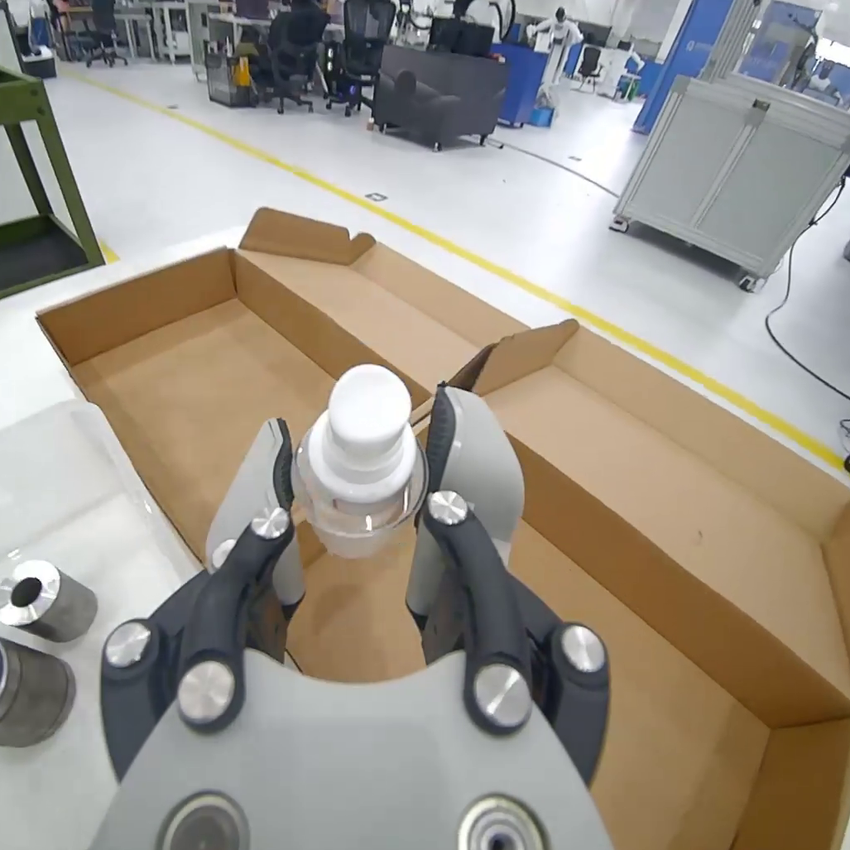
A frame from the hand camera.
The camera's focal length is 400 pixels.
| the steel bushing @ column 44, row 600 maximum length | 0.060 m |
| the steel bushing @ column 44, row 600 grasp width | 0.040 m |
